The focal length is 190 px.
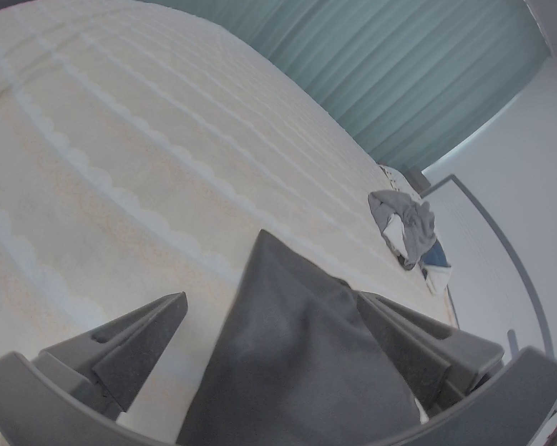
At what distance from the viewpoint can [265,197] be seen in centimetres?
22.2

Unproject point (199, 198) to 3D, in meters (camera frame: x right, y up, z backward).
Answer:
(-0.072, 0.022, -0.159)

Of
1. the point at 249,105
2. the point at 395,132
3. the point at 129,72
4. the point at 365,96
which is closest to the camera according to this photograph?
the point at 129,72

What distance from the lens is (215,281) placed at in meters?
0.135

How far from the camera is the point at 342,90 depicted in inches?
47.23

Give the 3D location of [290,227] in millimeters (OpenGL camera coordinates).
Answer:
(14, -6, -224)

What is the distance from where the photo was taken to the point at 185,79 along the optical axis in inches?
9.22

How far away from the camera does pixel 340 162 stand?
534 mm

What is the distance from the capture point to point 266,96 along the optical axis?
1.431ft

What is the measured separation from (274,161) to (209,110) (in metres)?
0.125

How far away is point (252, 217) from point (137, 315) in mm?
140

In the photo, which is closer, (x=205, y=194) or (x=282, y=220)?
(x=205, y=194)

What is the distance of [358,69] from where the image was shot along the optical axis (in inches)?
41.86

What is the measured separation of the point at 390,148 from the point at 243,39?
155.2cm

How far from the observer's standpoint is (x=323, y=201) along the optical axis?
1.042 ft

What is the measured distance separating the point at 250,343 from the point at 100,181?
0.528 feet

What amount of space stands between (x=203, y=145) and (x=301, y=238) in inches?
6.36

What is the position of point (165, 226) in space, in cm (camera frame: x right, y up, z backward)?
(-8.6, -0.4, -12.7)

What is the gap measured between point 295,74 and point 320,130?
39.55 inches

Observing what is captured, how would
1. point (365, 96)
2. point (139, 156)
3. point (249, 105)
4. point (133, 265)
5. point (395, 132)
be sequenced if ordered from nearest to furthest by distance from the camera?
point (133, 265)
point (139, 156)
point (249, 105)
point (365, 96)
point (395, 132)

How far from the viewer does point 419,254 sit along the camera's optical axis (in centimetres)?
41.1

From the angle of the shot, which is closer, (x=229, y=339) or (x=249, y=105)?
(x=229, y=339)
